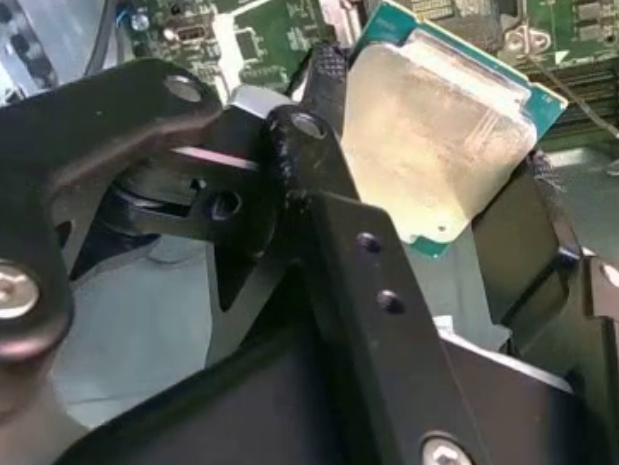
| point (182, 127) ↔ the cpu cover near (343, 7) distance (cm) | 22 |
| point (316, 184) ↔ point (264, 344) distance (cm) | 3 |
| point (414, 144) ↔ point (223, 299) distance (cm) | 6 |
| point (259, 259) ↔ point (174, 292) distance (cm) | 25 |
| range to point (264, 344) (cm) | 8 |
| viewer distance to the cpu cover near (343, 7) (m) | 0.30 |
